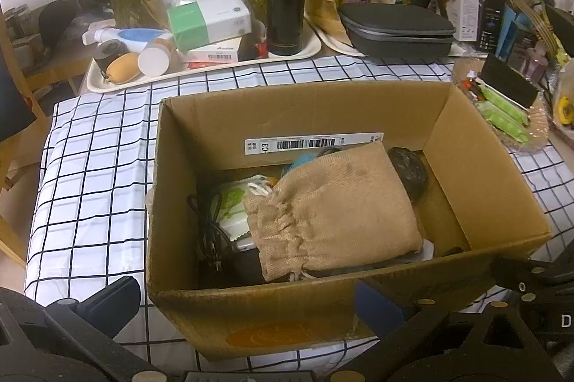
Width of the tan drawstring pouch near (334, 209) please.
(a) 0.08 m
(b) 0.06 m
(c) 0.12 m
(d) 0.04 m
a

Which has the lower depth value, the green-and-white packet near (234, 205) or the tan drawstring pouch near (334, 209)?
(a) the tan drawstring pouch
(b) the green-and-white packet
a

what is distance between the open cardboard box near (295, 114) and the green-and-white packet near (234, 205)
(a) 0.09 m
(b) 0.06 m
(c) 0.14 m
a

